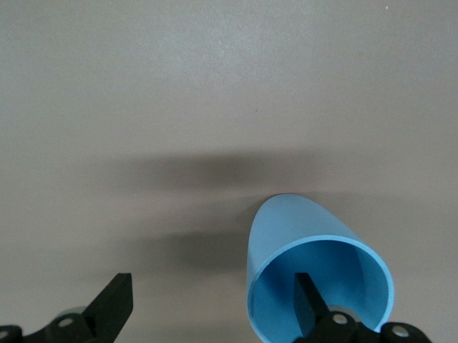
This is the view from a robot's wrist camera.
[INFO] EE-frame delta to the blue cup (cm; count right and up and forward as positive): (4.5, 3.0, -1.3)
